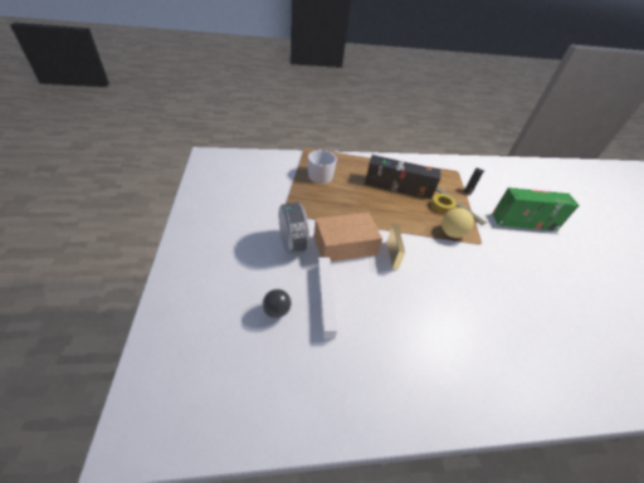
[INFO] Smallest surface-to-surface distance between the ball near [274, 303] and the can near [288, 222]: 7.6 centimetres
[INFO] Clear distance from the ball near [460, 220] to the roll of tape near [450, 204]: 2.9 centimetres
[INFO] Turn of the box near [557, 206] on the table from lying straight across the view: 2°
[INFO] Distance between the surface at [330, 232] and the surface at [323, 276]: 8.2 centimetres
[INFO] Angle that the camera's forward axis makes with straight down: 45°
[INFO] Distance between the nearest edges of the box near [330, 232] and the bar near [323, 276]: 0.7 centimetres
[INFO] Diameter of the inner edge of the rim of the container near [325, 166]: 5.8 centimetres
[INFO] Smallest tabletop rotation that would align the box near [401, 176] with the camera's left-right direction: 15°
